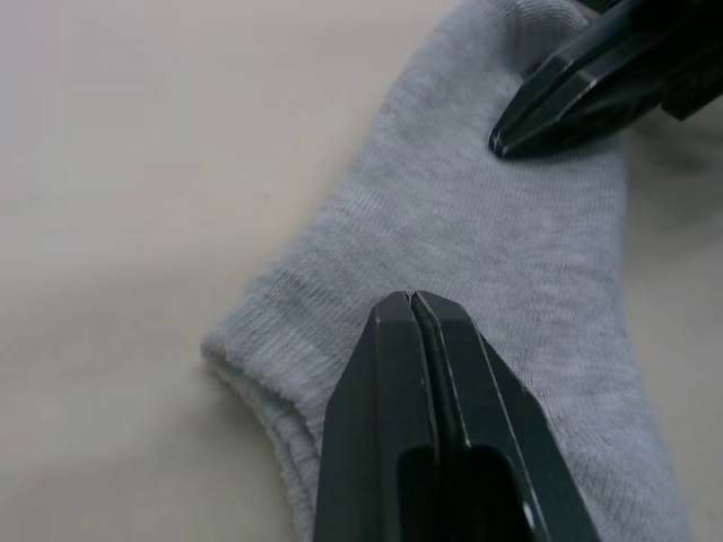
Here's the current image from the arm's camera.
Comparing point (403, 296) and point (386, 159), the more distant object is point (386, 159).
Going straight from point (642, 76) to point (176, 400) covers 15 centimeters.
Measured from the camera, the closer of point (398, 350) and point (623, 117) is point (398, 350).
